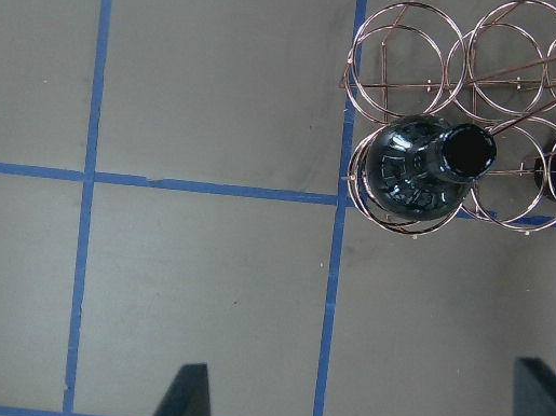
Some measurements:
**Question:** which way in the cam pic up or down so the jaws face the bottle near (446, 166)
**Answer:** Up.

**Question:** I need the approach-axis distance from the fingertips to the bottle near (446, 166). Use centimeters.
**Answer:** 7.7 centimetres.

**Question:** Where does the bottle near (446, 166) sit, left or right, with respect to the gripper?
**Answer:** Right.

